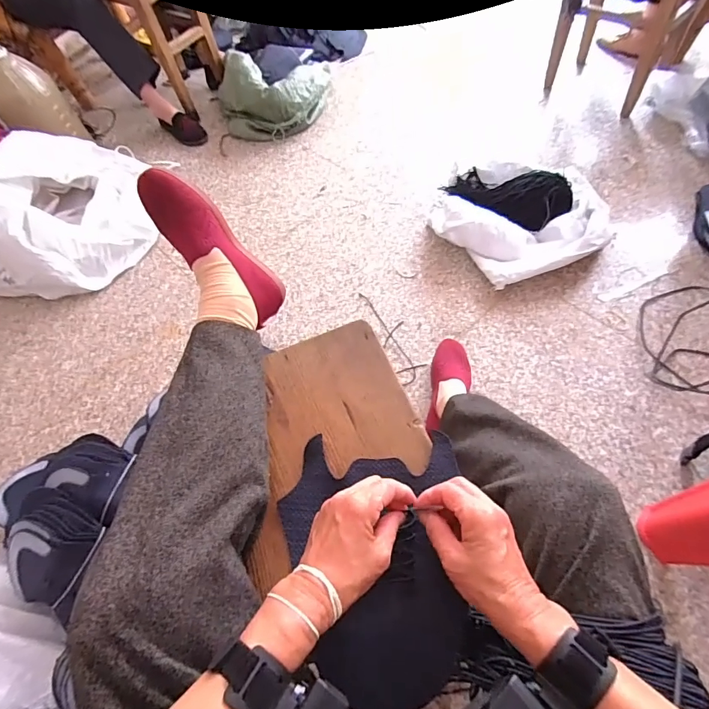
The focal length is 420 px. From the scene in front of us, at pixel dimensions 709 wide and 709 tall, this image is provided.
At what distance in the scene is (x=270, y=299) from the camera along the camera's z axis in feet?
1.954

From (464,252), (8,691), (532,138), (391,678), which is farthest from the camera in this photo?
(532,138)

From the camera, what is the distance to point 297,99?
1.382 m

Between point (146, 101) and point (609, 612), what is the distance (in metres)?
1.769

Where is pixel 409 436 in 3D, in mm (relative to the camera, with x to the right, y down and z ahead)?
(62, 93, 474)

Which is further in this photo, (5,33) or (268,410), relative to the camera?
(5,33)

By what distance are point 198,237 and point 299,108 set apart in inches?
41.95

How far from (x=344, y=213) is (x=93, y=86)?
46.80 inches

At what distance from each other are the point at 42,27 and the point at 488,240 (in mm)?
1651

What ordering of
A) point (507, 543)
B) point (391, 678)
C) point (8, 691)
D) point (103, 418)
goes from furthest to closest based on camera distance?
point (103, 418) > point (8, 691) > point (391, 678) > point (507, 543)

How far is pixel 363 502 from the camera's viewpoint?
13.78 inches

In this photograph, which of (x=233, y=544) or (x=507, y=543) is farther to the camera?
(x=233, y=544)

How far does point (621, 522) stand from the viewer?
17.12 inches

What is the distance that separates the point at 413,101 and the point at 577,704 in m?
1.713

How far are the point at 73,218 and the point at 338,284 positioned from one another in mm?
805

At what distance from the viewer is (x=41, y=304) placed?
1.121 m

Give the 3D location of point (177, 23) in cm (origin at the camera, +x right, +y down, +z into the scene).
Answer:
(-58.0, -108.2, 137.8)

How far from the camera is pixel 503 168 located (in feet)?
3.606

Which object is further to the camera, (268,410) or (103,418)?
(103,418)

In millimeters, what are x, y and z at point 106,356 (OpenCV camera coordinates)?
(-613, 5, 1042)

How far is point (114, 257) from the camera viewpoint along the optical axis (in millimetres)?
1159

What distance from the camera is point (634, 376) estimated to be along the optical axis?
906 mm

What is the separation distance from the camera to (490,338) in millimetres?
992
